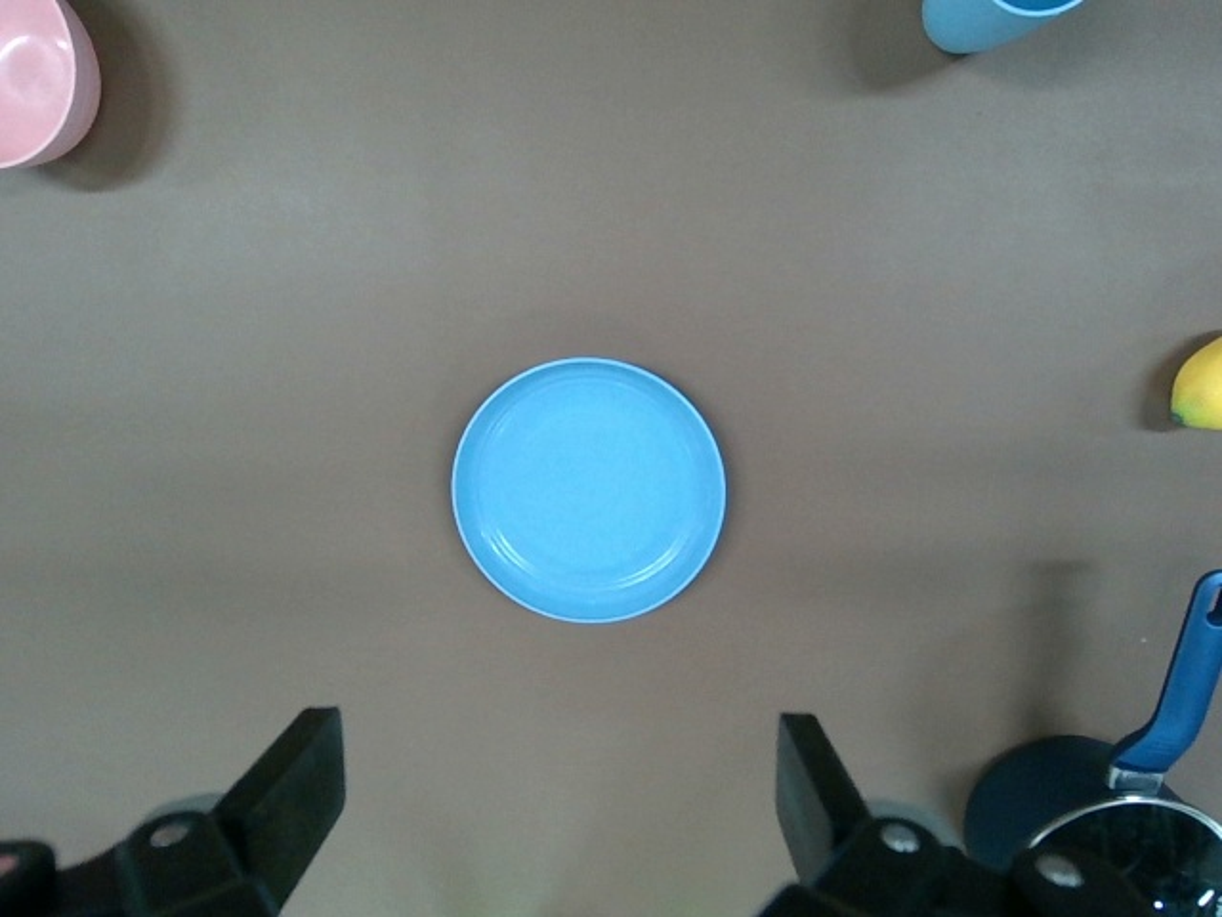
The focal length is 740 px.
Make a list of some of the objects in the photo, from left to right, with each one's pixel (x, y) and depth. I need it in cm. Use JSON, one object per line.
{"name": "blue plate", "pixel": [587, 490], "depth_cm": 55.5}
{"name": "blue saucepan", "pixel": [1114, 803], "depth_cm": 51.5}

